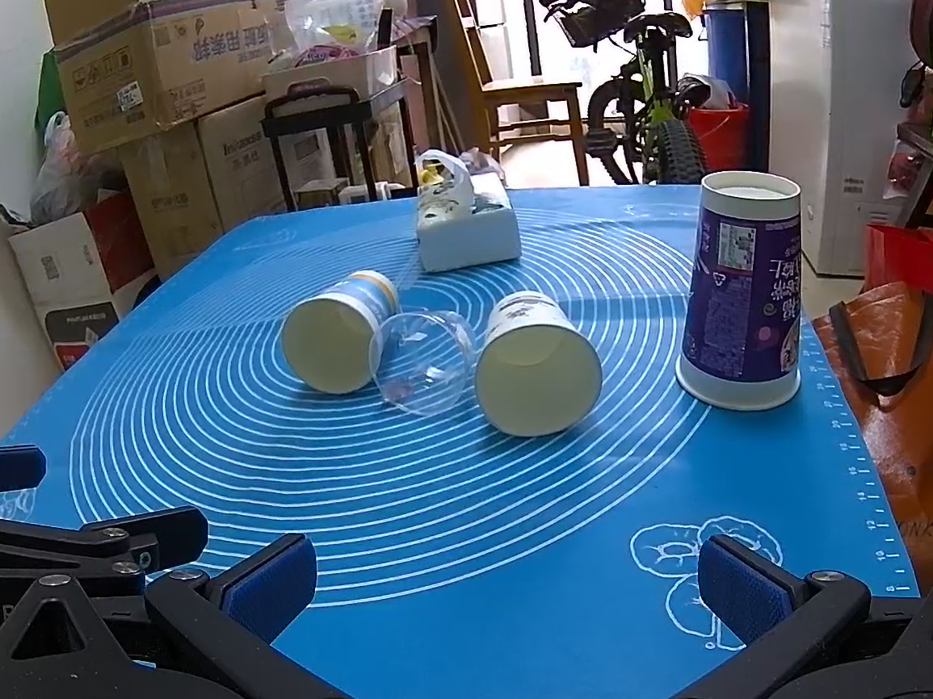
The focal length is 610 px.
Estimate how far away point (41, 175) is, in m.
0.997
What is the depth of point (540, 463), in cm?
32.3
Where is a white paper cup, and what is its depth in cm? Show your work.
Pixel: (538, 382)
Edges: (481, 352), (601, 383)
Size in pixels = √((601 − 481)² + (383 − 352)²) = 124 px
True size ≈ 6.7 cm
Distance = focal length × true size / size in pixels = 610 × 6.7 / 124 = 33.0 cm
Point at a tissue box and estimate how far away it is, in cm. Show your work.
Pixel: (457, 233)
Edges: (416, 231), (514, 213)
Size in pixels = √((514 − 416)² + (231 − 213)²) = 100 px
True size ≈ 8.9 cm
Distance = focal length × true size / size in pixels = 610 × 8.9 / 100 = 54.3 cm
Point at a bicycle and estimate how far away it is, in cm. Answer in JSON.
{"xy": [591, 7], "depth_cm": 134.6}
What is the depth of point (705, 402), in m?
0.347
